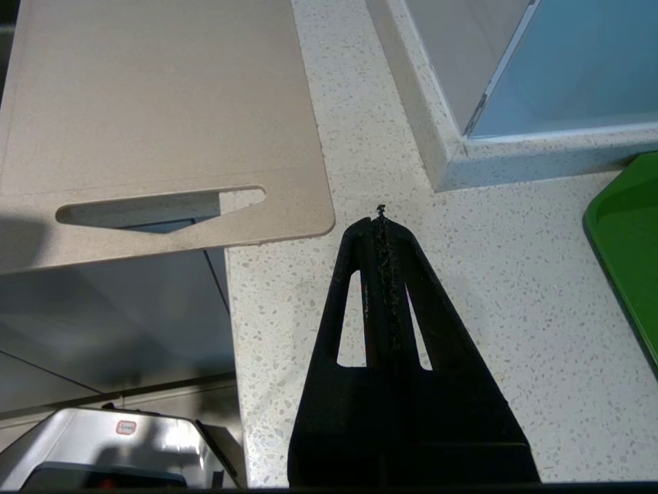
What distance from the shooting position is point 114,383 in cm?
97.0

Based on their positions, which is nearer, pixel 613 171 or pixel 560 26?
pixel 560 26

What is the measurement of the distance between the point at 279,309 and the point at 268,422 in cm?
7.5

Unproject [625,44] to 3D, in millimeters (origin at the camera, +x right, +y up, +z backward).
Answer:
(202, 138, -297)

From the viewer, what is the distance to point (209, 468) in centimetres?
87.5

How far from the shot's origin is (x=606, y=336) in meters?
0.326

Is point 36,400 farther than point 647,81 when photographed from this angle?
Yes

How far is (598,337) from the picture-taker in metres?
0.325

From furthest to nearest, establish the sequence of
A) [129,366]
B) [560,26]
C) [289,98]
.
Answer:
[129,366]
[289,98]
[560,26]

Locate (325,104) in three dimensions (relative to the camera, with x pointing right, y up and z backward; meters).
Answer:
(-0.003, 0.127, -0.399)

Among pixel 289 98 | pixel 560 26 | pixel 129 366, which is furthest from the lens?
pixel 129 366

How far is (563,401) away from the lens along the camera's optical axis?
0.302 m

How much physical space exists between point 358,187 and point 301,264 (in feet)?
0.273

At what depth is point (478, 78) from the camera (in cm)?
31.8

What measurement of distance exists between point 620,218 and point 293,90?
0.303m

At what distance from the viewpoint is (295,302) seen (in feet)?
1.044

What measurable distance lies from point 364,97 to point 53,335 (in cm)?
55.2

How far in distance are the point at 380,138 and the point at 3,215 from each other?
0.296 m

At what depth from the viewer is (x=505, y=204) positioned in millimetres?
370

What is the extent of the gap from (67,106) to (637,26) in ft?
1.361

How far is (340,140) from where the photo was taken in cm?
38.4

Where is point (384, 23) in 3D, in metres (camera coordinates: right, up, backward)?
(0.054, 0.216, -0.427)
